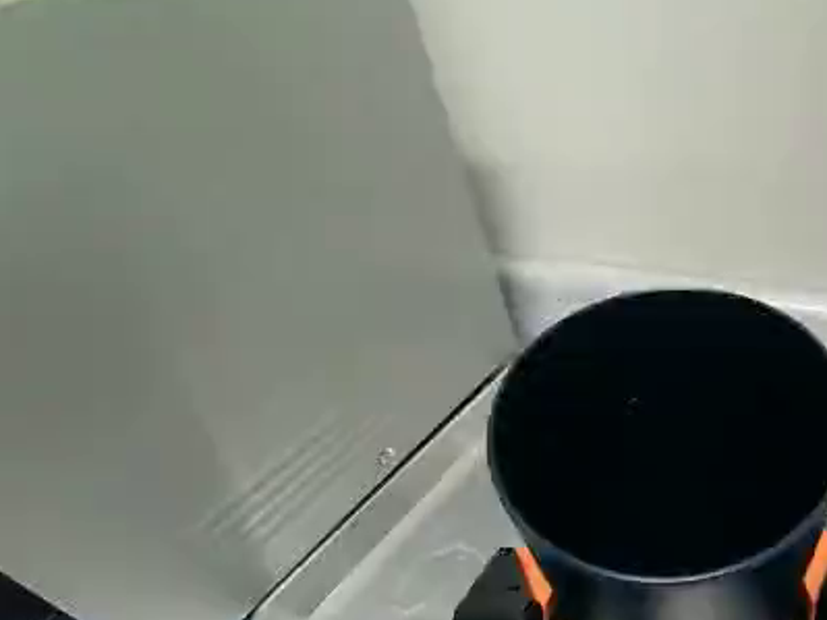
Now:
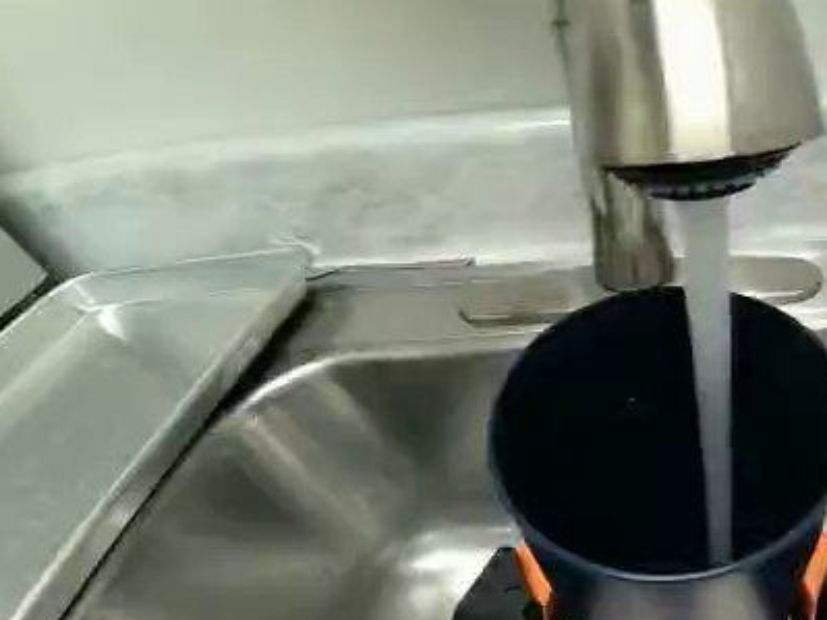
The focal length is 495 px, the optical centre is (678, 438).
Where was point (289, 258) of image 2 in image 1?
hidden
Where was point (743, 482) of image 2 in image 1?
moved
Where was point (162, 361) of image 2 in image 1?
hidden
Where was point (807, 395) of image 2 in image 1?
moved
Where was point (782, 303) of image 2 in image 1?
out of view
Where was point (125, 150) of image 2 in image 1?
[611, 265]
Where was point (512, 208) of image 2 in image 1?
out of view
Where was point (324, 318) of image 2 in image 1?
hidden
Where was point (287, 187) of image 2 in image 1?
hidden
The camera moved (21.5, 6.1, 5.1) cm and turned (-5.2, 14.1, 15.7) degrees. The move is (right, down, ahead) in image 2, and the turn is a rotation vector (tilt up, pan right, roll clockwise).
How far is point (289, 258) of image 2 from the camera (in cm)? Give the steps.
Same point in image 1: hidden, so can't triangulate
Estimated depth ≈ 38.1 cm
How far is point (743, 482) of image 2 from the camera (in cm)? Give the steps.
Same point in image 1: it moved, so can't triangulate
Estimated depth ≈ 17.9 cm
